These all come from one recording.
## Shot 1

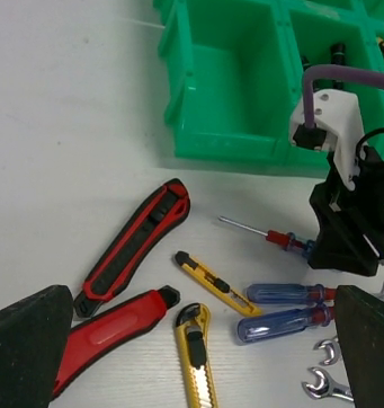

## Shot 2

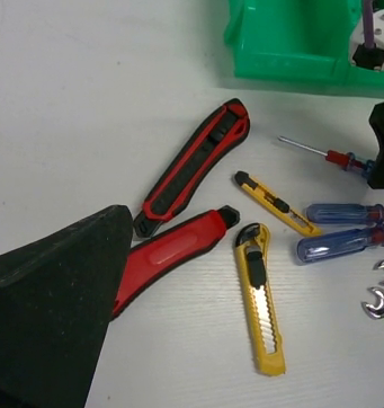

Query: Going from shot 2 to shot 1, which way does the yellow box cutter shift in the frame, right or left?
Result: left
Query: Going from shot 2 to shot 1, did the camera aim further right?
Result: yes
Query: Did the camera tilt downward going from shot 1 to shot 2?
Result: yes
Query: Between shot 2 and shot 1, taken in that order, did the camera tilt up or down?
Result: up
